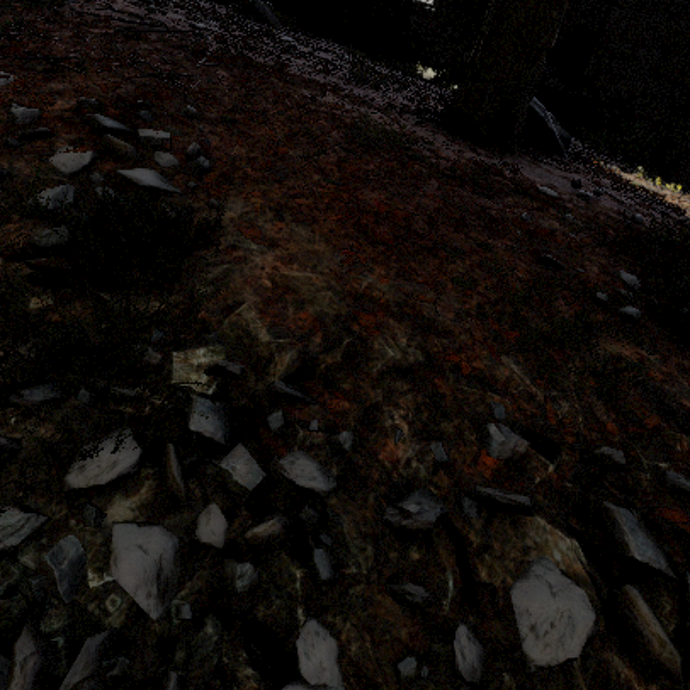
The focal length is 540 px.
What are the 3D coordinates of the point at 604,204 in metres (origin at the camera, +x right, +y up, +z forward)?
(1.61, 0.90, 3.45)

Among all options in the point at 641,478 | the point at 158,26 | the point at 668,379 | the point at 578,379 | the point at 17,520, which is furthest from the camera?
the point at 158,26

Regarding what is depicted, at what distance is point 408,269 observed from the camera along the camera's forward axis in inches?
82.1

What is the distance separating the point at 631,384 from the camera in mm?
1927

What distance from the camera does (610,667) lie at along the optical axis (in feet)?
4.33

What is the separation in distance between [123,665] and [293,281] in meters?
1.19

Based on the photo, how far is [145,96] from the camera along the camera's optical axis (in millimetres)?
2561

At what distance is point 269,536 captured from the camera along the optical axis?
4.10 ft

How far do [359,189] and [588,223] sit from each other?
136 cm

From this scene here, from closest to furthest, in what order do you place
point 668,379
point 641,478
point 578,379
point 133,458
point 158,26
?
point 133,458 < point 641,478 < point 578,379 < point 668,379 < point 158,26

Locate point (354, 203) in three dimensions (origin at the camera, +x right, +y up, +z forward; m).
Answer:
(0.04, 0.64, 2.37)

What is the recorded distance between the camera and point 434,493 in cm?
147

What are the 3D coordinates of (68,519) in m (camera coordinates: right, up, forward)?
(-0.59, -0.36, 1.16)

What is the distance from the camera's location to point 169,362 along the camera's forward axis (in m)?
1.50

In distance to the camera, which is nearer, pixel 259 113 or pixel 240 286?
pixel 240 286

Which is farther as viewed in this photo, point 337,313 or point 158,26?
point 158,26

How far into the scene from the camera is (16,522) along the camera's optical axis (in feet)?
3.63

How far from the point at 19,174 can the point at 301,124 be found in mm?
1447

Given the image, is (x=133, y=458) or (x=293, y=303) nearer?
(x=133, y=458)

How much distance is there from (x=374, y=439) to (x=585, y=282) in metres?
1.37

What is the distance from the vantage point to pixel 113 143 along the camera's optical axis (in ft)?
6.93

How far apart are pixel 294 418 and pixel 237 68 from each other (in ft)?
9.23

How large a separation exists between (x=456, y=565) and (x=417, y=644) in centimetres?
21
